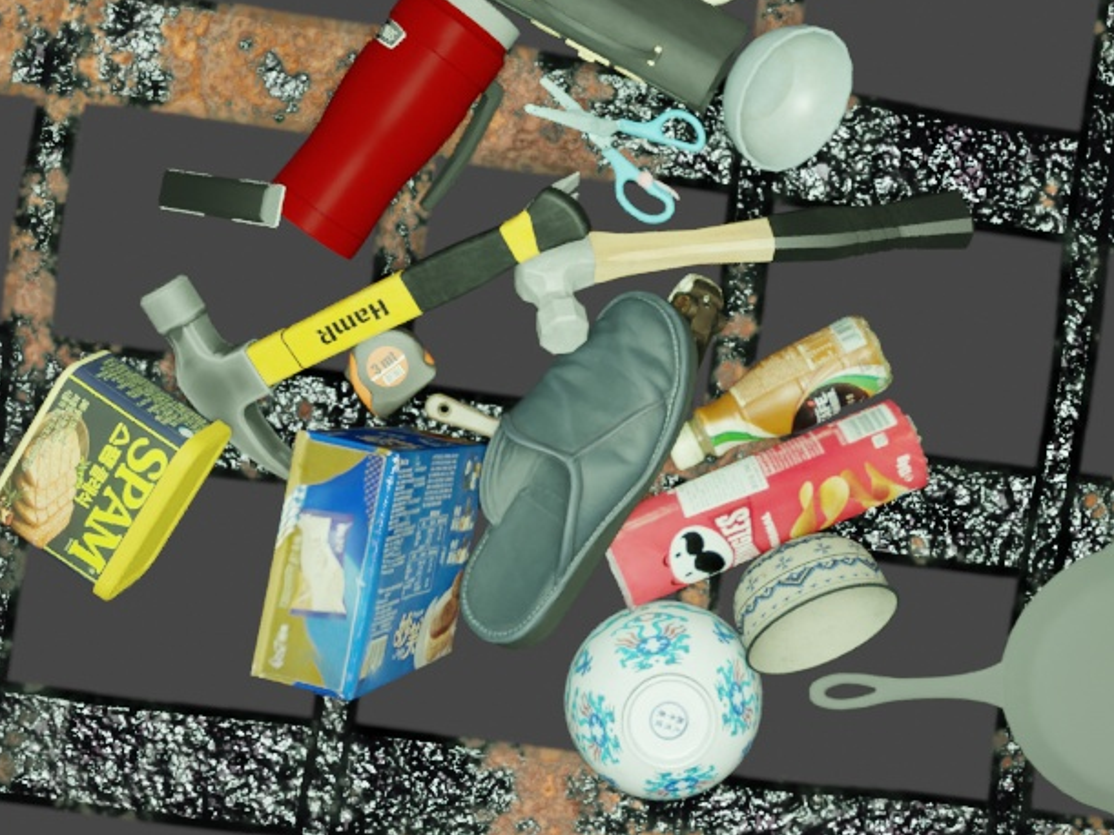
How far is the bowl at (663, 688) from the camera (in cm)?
118.0
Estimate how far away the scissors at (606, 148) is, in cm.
120.5
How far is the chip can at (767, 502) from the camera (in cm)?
118.5
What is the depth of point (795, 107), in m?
1.16
